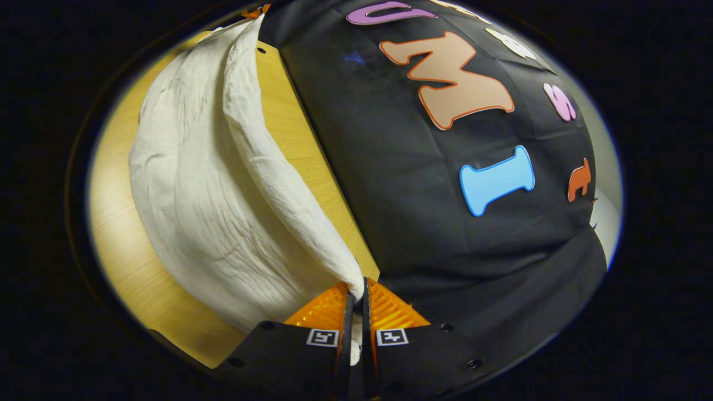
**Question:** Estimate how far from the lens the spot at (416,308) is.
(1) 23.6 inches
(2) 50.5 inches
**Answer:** 1

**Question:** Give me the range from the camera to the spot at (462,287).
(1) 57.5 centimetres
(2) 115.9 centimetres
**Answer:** 1

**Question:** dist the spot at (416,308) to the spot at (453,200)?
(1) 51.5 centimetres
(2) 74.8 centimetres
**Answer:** 1

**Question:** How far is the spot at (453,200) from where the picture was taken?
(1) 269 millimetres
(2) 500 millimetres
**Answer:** 2

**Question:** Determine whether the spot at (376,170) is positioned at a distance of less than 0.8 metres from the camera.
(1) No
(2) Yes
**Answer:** 2

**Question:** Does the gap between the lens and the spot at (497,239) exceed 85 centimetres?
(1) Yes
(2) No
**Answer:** 2

